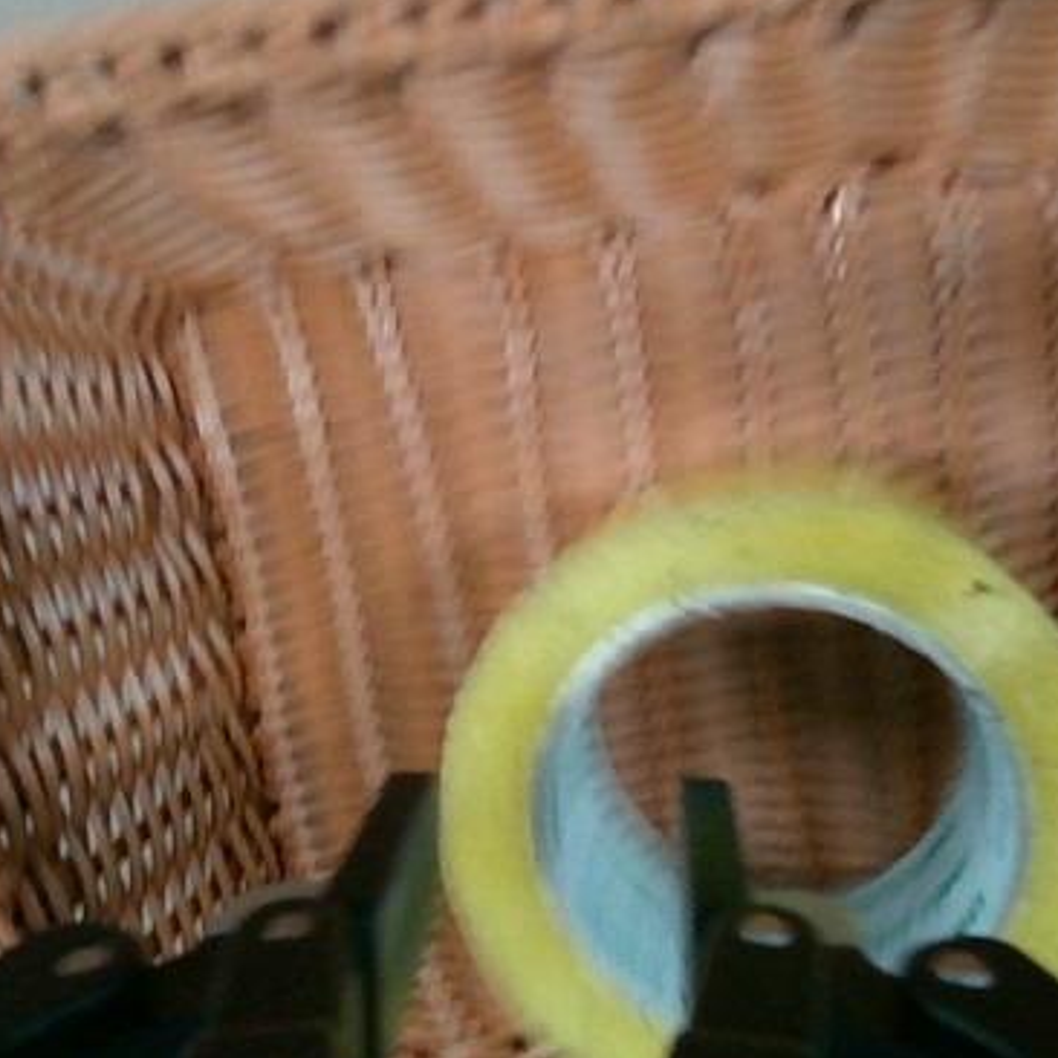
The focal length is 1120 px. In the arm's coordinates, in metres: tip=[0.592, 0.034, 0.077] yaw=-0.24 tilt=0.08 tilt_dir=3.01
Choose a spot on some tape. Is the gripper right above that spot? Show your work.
Tape: at (568, 894)
Going straight down, the gripper lands at: (585, 777)
Offset right in the image ≈ -0.002 m
Offset up in the image ≈ -0.015 m
Image right, in the arm's axes = (cos(yaw), sin(yaw)) = (cos(-0.24), sin(-0.24)) = (0.971, -0.238)
Image up, in the arm's axes = (-sin(yaw), cos(yaw)) = (0.238, 0.971)
Move = offset right · image right + offset up · image up = -0.002 · (0.971, -0.238) + (-0.015) · (0.238, 0.971) = (-0.006, -0.014) m
Target = tip + move = (0.592, 0.034) + (-0.006, -0.014) = (0.586, 0.020) m
Length of the move = √((-0.006)² + (-0.014)²) = 0.015 m
Lined up (within 0.02 m)? 0.015 < 0.02, so yes
